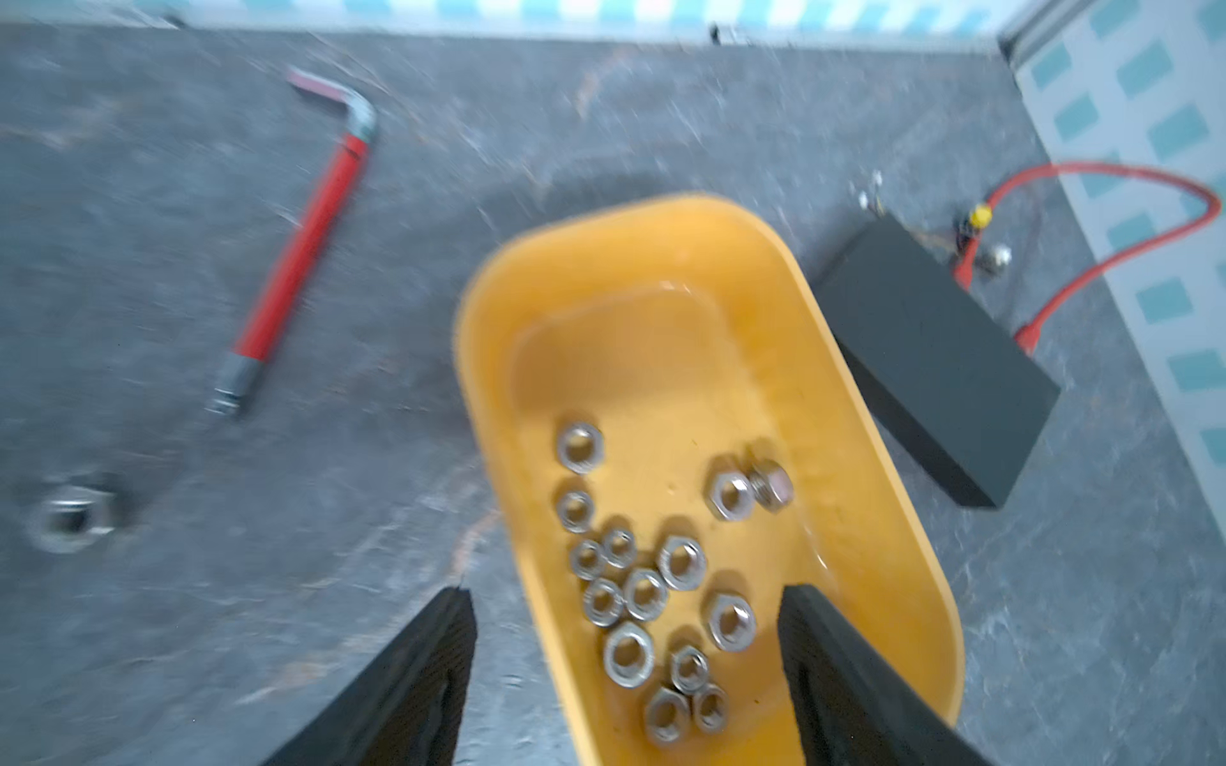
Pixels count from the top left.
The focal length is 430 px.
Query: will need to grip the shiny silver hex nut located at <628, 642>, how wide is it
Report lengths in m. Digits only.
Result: 0.025
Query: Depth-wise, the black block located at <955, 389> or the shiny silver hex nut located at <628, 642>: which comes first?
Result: shiny silver hex nut
